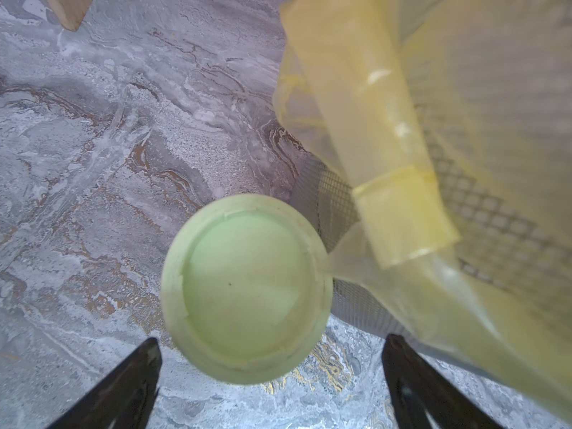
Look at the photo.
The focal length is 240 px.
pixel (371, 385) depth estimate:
9.6 in
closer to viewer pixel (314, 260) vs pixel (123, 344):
pixel (314, 260)
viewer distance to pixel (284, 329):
4.4 in
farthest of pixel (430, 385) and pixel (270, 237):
pixel (270, 237)
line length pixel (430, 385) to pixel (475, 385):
11.2 in
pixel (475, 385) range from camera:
10.6 in
